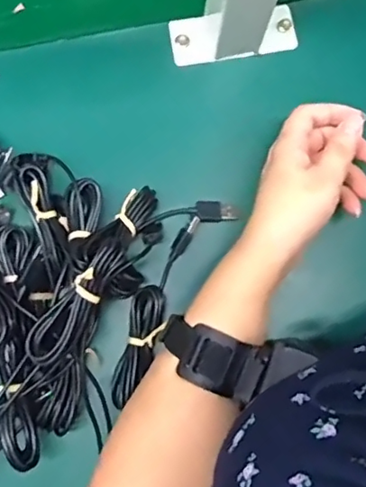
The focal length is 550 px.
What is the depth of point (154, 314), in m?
0.393
